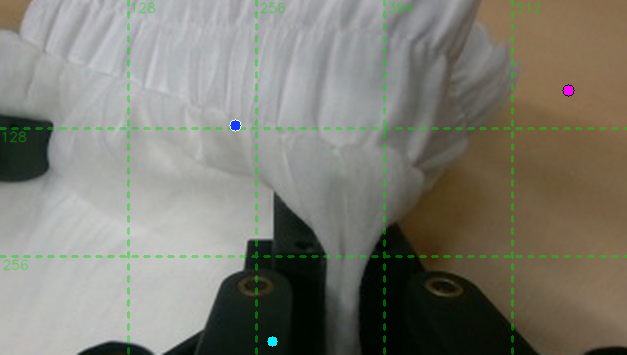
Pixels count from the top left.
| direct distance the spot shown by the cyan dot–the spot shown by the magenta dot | 15 centimetres |
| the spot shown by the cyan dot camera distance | 6 centimetres |
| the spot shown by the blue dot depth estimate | 12 centimetres |
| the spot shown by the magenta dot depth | 17 centimetres |
